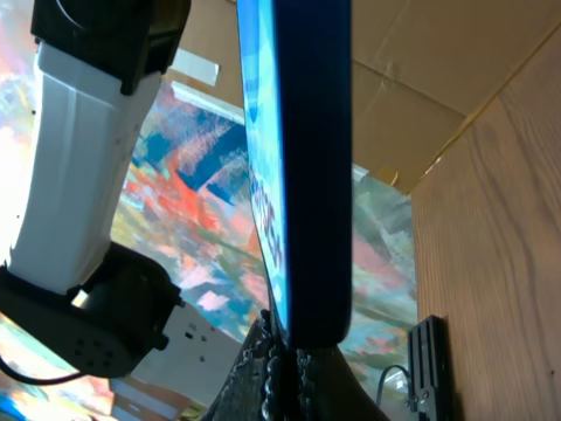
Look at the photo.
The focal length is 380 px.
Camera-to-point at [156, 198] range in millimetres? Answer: 1074 mm.
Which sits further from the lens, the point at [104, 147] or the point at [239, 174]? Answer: The point at [239, 174].
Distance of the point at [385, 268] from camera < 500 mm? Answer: No.
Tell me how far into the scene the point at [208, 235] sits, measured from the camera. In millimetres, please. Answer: 1129 mm.
